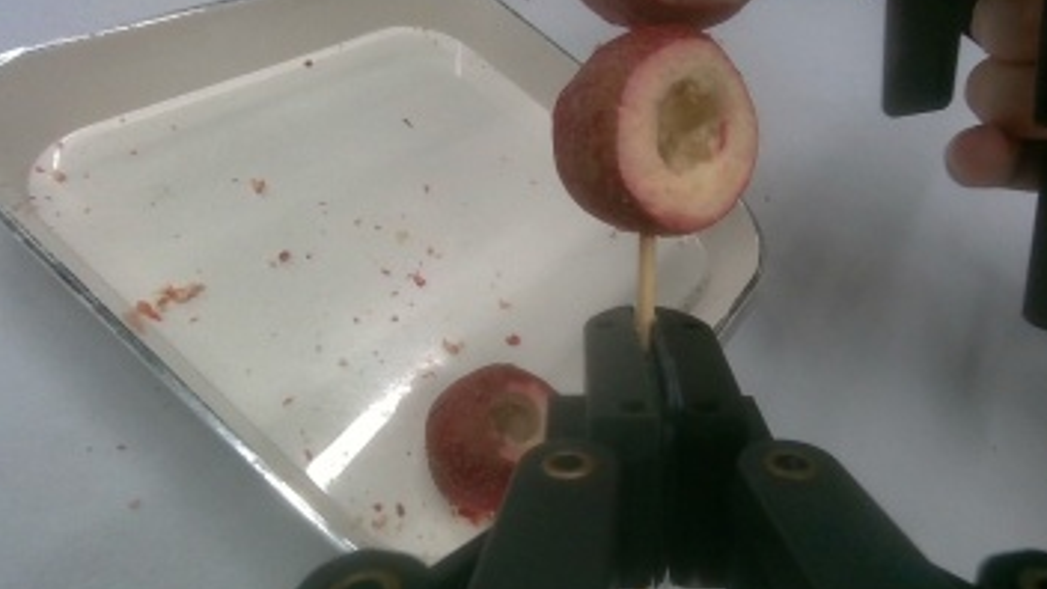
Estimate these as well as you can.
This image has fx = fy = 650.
1. If this photo were printed and then turned round through a half circle, which side would the tray at x=272, y=179 be on, right or left?
Right.
2. Would a gripper nudging the tray at x=272, y=179 straight to the image's vertical midline push it left or right?
Right.
